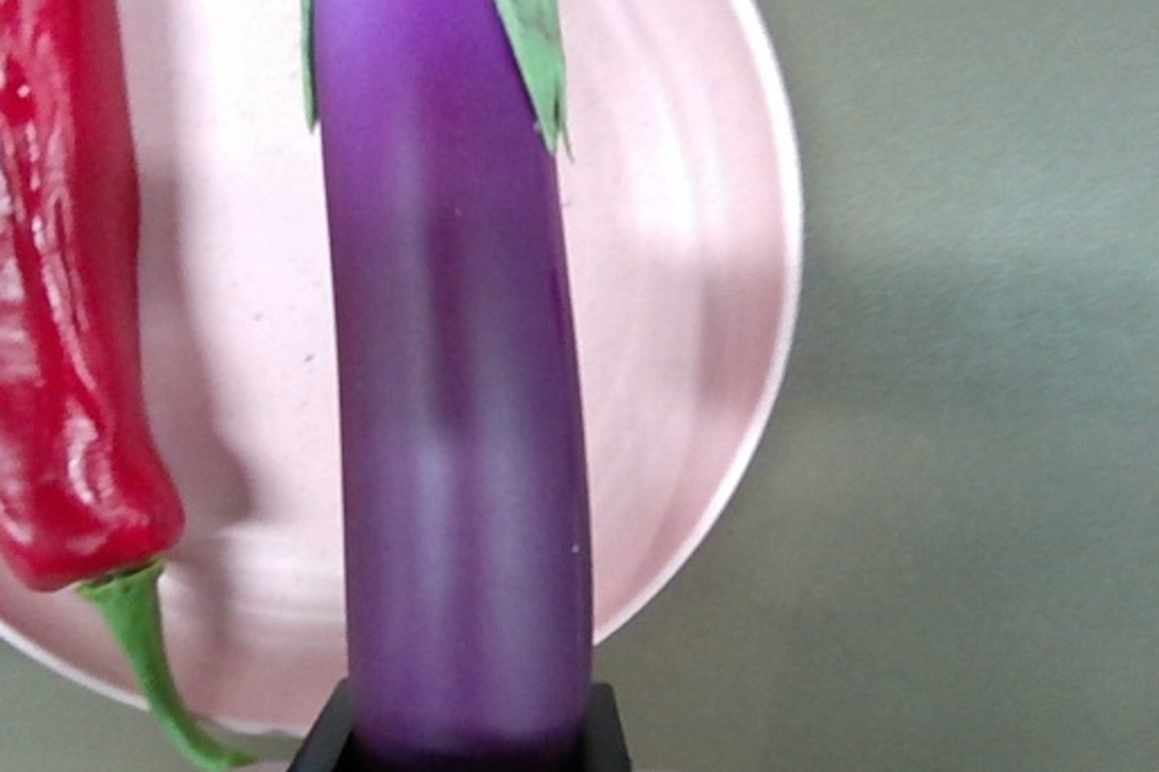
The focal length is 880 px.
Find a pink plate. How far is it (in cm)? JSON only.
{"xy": [684, 202], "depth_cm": 17.7}
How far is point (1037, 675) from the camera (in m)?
0.207
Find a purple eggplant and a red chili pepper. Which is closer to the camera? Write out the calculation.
Purple eggplant: pixel (433, 39), depth ≈ 10.2 cm
Red chili pepper: pixel (26, 202), depth ≈ 15.9 cm
Depths: 10.2 < 15.9
Answer: purple eggplant
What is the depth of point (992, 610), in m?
0.204
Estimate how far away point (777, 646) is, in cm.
20.6
